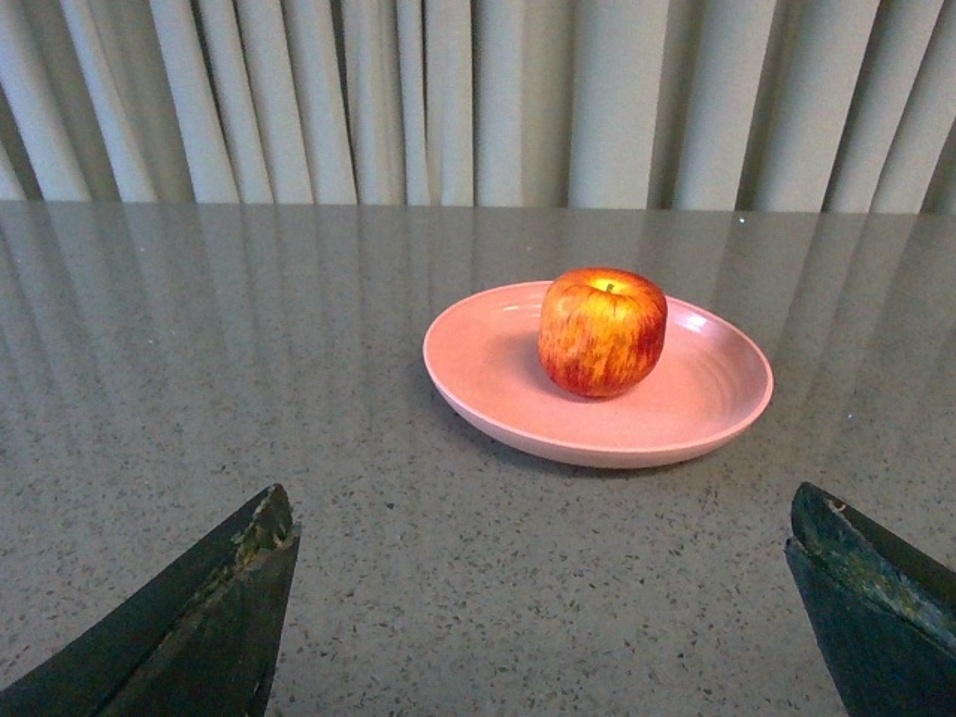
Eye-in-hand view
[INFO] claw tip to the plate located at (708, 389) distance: 27.0 cm
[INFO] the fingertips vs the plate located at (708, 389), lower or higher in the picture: lower
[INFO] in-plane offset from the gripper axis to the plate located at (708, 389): right 12.4 cm, down 11.2 cm
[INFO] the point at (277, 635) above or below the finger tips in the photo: below
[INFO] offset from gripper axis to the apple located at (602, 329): right 5.4 cm, down 6.3 cm
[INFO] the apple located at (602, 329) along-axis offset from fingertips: 19.0 cm
